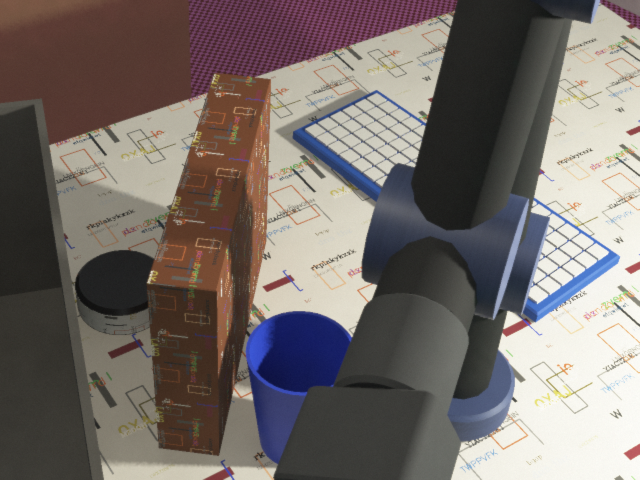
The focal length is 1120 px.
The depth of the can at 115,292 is 103.0 cm.
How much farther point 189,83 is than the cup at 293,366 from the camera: 148.3 cm.
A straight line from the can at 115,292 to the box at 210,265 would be 23.1 cm long.
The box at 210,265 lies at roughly 82.8 cm from the camera.
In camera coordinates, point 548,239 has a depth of 114.1 cm.
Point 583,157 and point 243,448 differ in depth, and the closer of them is point 243,448.
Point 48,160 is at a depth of 87.6 cm.
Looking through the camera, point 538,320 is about 107.9 cm away.
